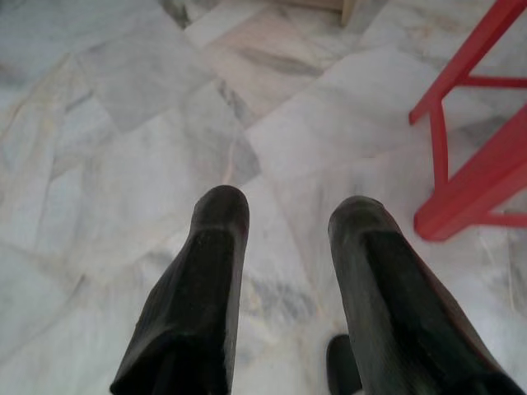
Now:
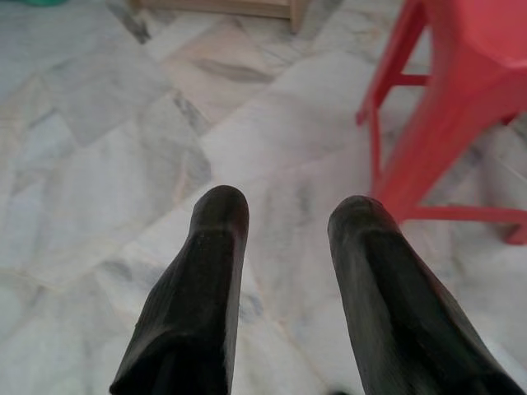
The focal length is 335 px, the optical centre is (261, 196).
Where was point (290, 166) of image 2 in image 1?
[341, 164]
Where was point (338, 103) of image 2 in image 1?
[389, 100]
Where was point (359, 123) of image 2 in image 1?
[412, 122]
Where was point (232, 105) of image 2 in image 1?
[280, 98]
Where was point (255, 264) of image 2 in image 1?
[308, 263]
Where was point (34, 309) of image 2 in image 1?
[76, 298]
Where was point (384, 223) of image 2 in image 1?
on the gripper
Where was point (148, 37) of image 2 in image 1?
[189, 22]
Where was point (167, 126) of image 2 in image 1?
[212, 116]
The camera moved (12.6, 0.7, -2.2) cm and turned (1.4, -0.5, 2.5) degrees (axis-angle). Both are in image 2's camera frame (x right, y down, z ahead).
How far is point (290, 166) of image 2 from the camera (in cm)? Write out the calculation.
Match in image 1: (341, 164)
Lens distortion: small
Corrected for the turn = (341, 164) rotated by (-1.4, 0.5, -2.5) degrees = (343, 169)
Disparity in x = 343 - 290 = 53 px
Pixels from centre = 343 - 261 = 82 px
Depth = (focal length * move right - pixels from centre * move ahead) / disparity = (335 * 12.6 - 82 * (-2.2)) / 53 = (4221 - (-180.4)) / 53 = 4401.4 / 53 = 83.0 cm
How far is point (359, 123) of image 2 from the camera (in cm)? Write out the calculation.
Match in image 1: (412, 122)
Lens distortion: small
Corrected for the turn = (412, 122) rotated by (-1.4, 0.5, -2.5) degrees = (412, 124)
Disparity in x = 412 - 359 = 53 px
Pixels from centre = 412 - 261 = 151 px
Depth = (focal length * move right - pixels from centre * move ahead) / disparity = (335 * 12.6 - 151 * (-2.2)) / 53 = (4221 - (-332.2)) / 53 = 4553.2 / 53 = 85.9 cm
